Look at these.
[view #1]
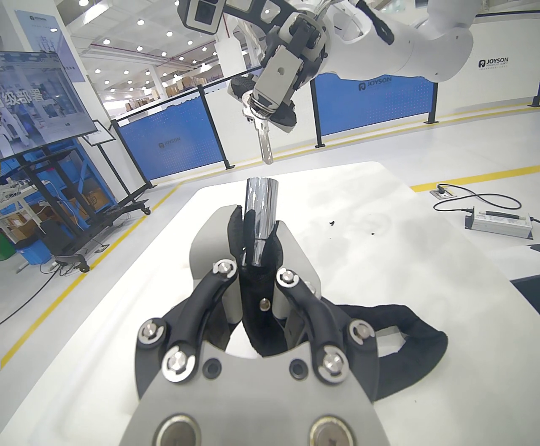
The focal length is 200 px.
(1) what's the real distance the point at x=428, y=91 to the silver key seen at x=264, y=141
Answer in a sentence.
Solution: In the real scene, the point at x=428, y=91 and the silver key seen at x=264, y=141 are separated by 3.42 m, point to point.
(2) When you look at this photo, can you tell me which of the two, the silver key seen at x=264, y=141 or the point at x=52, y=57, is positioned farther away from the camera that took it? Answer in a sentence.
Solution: Measured from the camera, the farther of the silver key seen at x=264, y=141 and the point at x=52, y=57 is the point at x=52, y=57.
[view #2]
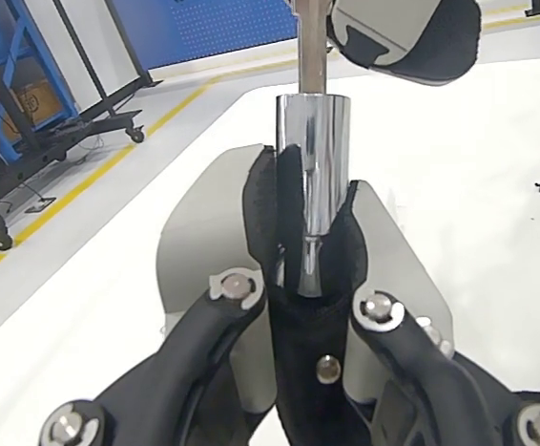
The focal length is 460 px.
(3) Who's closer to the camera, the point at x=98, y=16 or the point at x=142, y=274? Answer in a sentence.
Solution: Comparing the point at x=98, y=16 and the point at x=142, y=274, the smaller distance from the camera belongs to the point at x=142, y=274.
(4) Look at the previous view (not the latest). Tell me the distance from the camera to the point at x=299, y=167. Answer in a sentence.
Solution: The point at x=299, y=167 has a depth from the camera of 2.44 m.
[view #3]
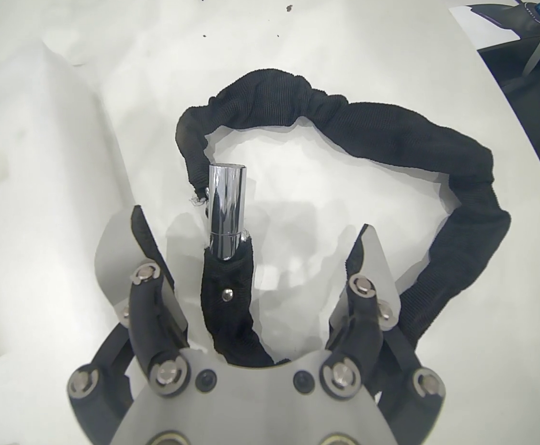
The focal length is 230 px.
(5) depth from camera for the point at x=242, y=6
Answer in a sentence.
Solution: The picture puts the point at x=242, y=6 at a depth of 0.17 m.
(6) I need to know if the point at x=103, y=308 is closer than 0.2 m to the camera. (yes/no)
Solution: yes
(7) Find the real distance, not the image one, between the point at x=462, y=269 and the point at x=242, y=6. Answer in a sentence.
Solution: The distance of the point at x=462, y=269 from the point at x=242, y=6 is about 0.24 m.
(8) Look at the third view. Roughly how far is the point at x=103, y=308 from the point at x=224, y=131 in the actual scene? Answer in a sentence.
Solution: The straight-line distance between the point at x=103, y=308 and the point at x=224, y=131 is 0.13 m.
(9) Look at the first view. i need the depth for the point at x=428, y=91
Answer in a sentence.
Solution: The range from the camera to the point at x=428, y=91 is 2.32 m.
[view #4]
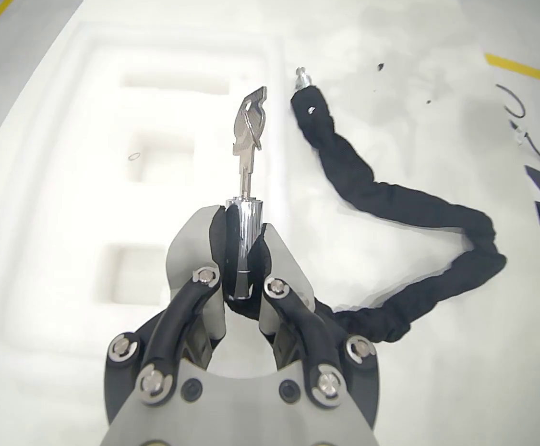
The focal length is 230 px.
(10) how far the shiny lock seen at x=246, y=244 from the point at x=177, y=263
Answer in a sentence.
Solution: The actual distance between the shiny lock seen at x=246, y=244 and the point at x=177, y=263 is close to 0.03 m.
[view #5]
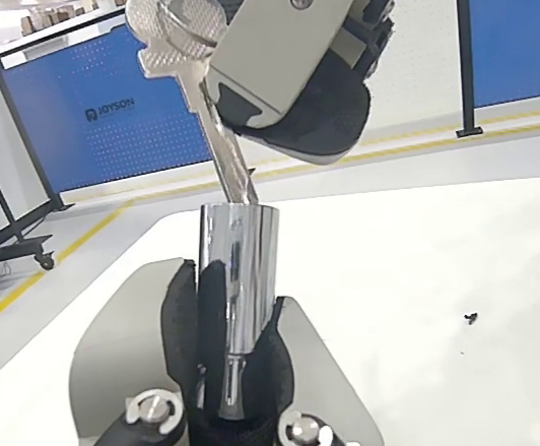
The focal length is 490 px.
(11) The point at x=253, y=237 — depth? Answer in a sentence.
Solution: The camera is separated from the point at x=253, y=237 by 0.12 m.
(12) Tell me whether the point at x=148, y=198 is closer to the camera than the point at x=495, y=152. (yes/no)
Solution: no
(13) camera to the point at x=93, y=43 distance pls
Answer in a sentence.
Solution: Measured from the camera, the point at x=93, y=43 is 3.23 m away.
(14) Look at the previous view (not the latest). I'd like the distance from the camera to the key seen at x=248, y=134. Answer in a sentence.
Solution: Looking through the camera, the key seen at x=248, y=134 is about 0.12 m away.
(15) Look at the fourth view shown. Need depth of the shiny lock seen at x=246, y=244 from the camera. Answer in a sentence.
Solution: The shiny lock seen at x=246, y=244 is at a depth of 0.10 m.
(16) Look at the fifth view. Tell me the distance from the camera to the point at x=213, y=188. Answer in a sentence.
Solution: Looking through the camera, the point at x=213, y=188 is about 3.26 m away.
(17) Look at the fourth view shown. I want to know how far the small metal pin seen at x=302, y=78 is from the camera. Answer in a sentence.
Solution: From where the picture was taken, the small metal pin seen at x=302, y=78 is about 0.27 m away.
